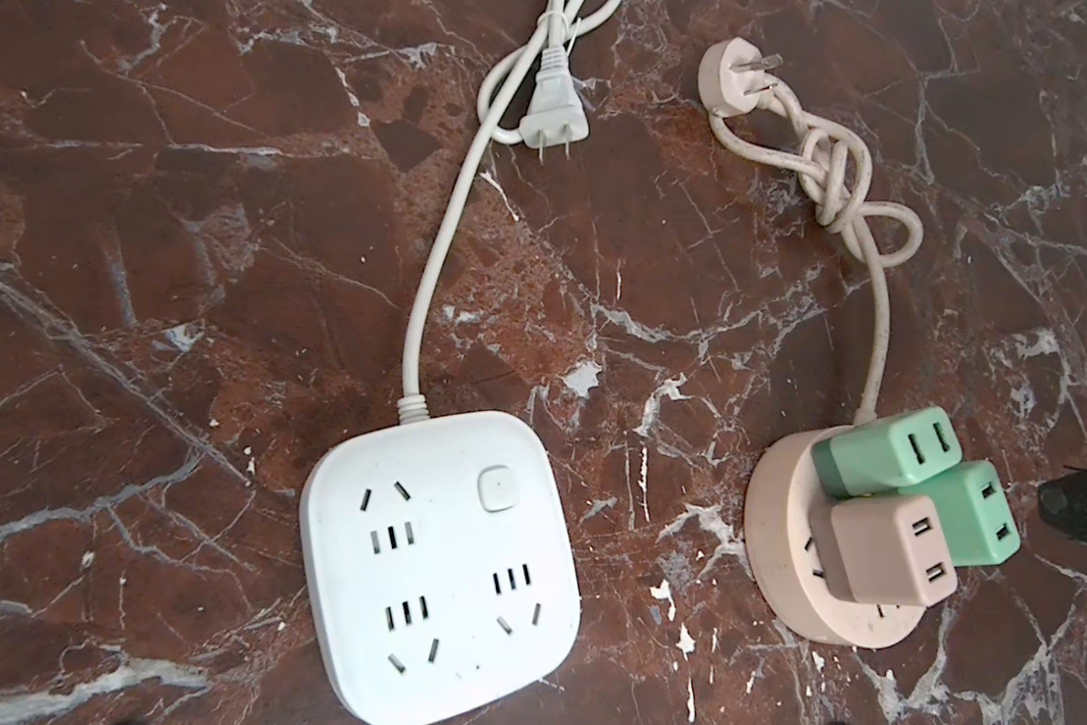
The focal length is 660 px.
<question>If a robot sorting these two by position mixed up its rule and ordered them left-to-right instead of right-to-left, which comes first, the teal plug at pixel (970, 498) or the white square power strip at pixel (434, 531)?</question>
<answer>the white square power strip</answer>
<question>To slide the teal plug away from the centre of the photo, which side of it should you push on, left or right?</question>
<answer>left</answer>
